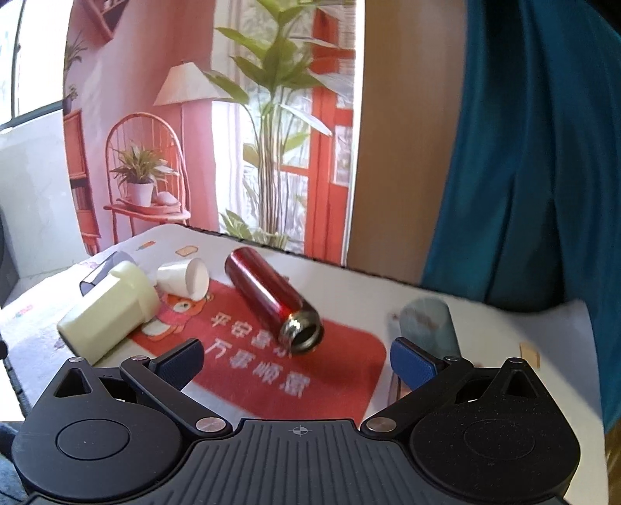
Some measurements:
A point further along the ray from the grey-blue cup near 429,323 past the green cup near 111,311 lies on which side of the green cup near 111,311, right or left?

Left

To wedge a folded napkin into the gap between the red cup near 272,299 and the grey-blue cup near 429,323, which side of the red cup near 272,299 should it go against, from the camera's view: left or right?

Right

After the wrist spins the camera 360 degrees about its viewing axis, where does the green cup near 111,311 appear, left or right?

Left

